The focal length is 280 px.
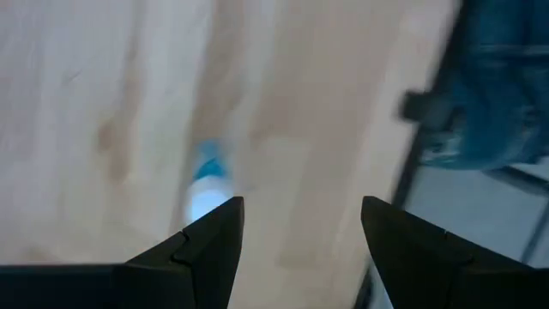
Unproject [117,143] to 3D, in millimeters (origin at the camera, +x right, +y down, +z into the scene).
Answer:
(-109, -9, 189)

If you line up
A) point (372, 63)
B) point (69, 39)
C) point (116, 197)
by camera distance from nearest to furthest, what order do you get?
point (69, 39), point (116, 197), point (372, 63)

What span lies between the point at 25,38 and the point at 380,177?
0.881 feet

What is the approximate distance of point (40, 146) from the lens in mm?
179

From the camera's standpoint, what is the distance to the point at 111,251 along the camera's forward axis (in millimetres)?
204

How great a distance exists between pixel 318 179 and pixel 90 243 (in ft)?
0.584

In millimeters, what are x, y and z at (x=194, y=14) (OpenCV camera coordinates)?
(-54, -94, 182)

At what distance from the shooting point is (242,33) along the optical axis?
191 millimetres

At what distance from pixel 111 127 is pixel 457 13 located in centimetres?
27.8

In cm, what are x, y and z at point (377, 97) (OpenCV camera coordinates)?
(8.1, -4.8, 22.5)

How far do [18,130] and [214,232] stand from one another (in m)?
0.182

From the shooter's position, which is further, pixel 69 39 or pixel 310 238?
pixel 310 238

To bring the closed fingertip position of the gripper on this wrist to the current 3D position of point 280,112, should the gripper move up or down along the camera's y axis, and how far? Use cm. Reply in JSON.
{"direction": "up", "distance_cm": 5.3}

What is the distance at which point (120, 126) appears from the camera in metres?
0.187

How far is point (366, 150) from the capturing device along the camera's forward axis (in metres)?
0.234

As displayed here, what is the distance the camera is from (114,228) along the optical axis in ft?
0.661

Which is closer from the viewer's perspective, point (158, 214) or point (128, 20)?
point (128, 20)

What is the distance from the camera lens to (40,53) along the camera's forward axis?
0.550 feet

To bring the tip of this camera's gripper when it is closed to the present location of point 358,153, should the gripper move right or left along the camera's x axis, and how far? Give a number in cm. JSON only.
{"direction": "right", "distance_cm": 5.9}

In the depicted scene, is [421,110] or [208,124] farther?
[421,110]

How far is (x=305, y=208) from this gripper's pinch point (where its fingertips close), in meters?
0.127

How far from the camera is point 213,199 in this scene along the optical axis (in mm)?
214

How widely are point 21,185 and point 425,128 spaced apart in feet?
1.002

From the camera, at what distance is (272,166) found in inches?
8.60

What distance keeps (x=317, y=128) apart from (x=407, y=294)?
0.156 metres

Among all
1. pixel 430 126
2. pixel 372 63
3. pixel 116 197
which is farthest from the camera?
pixel 430 126

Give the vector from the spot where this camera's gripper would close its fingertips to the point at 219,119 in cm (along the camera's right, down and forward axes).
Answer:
(-5.2, -4.6, 9.2)
